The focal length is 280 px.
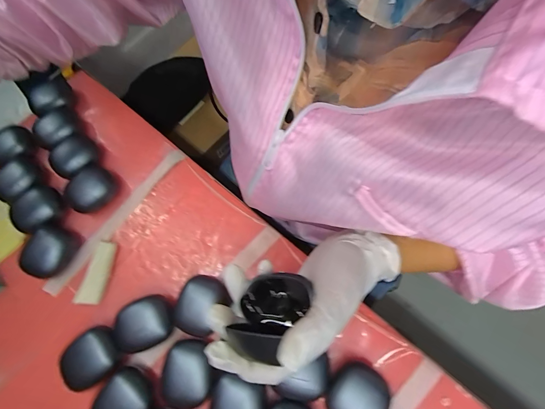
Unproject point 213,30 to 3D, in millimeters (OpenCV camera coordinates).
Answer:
(-39, -115, 184)

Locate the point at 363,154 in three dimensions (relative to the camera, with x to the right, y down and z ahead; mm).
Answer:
(60, -33, 183)

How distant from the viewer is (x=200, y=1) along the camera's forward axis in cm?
17.8

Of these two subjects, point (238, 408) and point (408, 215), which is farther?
point (238, 408)

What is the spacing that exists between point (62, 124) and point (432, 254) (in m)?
0.449

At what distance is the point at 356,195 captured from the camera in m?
0.186

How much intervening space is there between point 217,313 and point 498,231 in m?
0.177

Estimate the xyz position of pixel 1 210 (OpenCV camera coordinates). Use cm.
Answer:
(-32.5, 0.8, 33.3)

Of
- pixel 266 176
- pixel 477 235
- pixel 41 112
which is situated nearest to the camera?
pixel 477 235

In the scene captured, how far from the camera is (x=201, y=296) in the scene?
0.934 ft

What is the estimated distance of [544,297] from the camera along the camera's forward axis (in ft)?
0.705

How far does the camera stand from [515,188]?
0.132m

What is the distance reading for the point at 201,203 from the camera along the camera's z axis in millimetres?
336

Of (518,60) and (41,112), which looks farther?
(41,112)

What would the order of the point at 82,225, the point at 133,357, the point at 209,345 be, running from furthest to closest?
the point at 82,225
the point at 133,357
the point at 209,345

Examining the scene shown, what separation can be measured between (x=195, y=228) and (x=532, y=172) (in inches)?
11.54

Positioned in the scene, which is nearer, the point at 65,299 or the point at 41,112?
the point at 65,299

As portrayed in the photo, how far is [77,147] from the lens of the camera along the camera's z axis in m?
0.355

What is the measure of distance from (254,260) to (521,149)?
0.243m

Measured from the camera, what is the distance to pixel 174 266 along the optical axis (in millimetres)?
315

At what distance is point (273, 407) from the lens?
0.832 feet

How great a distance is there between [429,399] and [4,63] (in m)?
0.518

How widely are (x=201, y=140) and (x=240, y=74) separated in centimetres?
42.2
